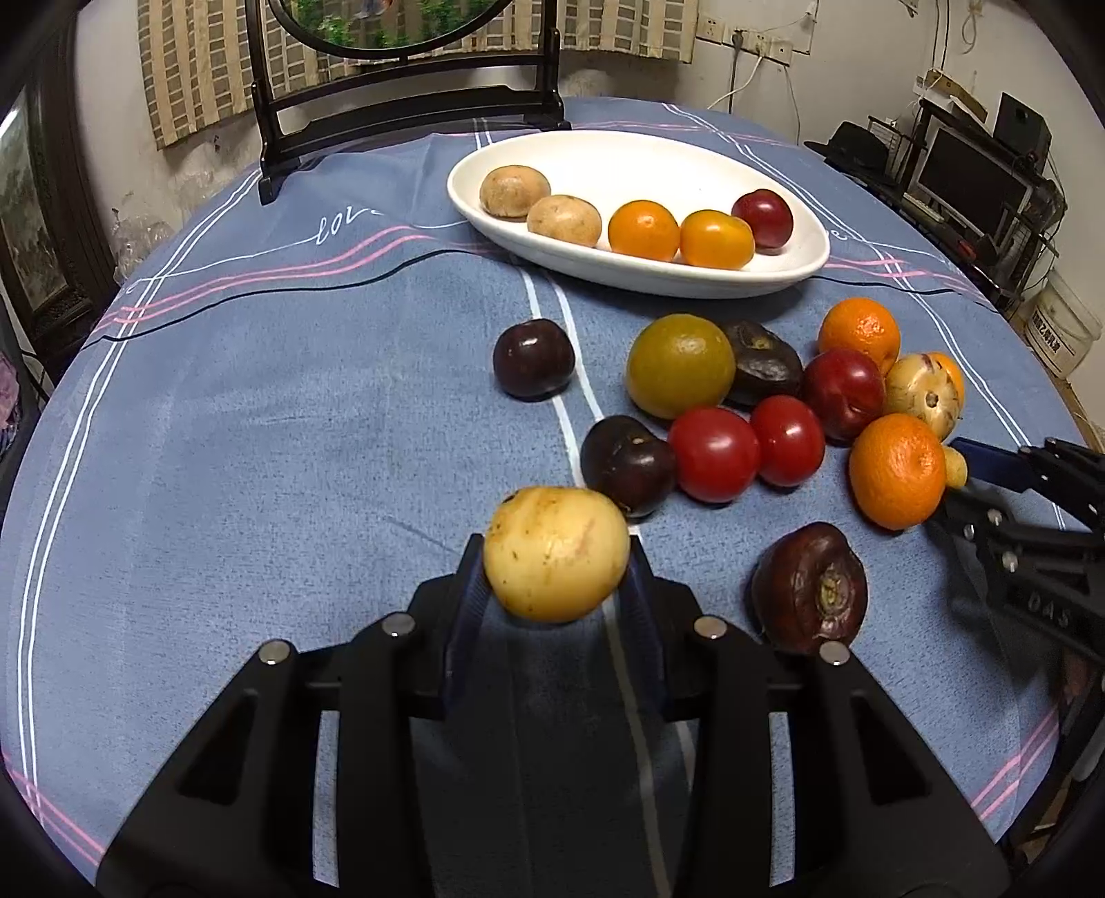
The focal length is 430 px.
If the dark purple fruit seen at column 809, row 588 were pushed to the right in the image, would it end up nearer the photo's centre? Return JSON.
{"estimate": "no"}
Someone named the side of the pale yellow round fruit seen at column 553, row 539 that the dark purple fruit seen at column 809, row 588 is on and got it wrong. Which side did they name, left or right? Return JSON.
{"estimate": "left"}
